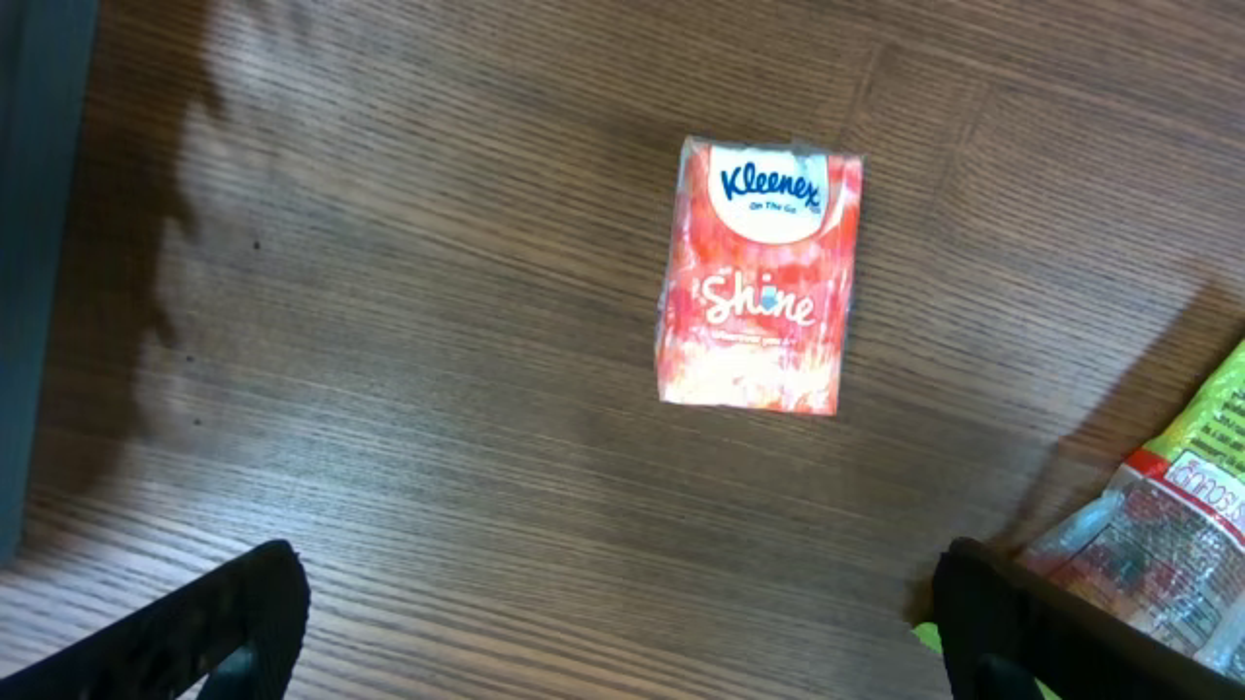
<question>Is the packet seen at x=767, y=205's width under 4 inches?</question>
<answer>yes</answer>
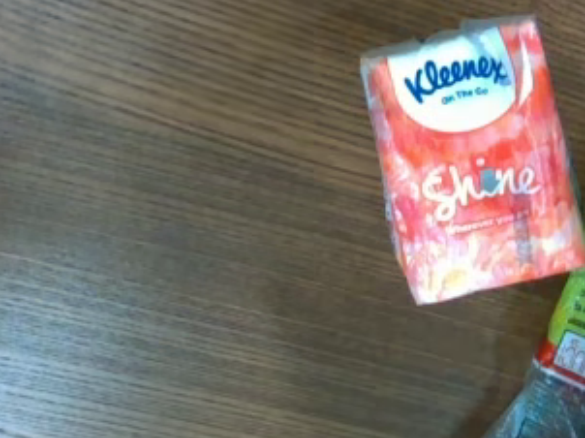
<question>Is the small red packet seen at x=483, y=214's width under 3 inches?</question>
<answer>yes</answer>
